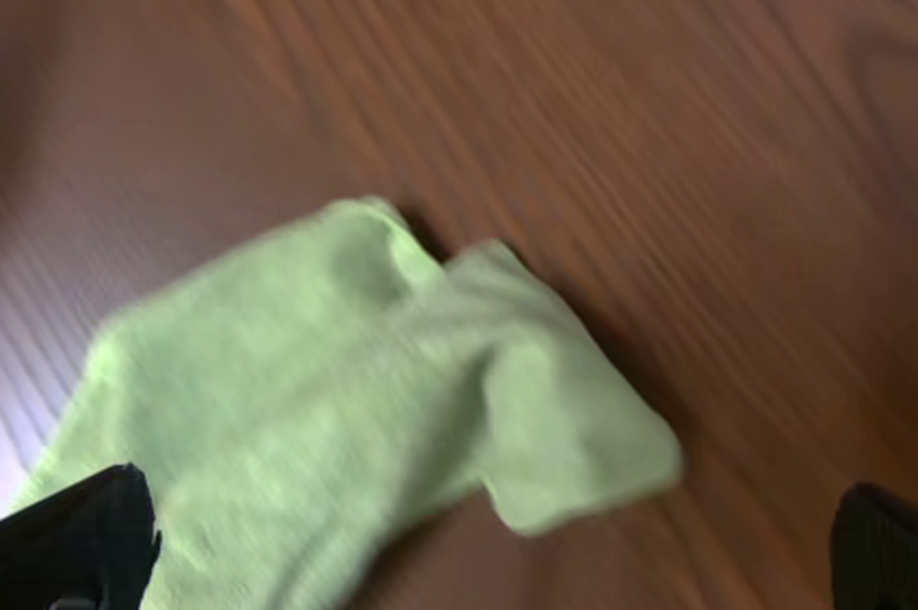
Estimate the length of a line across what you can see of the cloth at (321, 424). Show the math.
Real size ≈ 12.8 cm
Edges: (240, 249), (379, 549)
Size in the image = √((379 − 240)² + (549 − 249)²) = 331 px
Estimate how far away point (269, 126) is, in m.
0.311
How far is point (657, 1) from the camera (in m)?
0.343
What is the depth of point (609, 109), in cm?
32.9
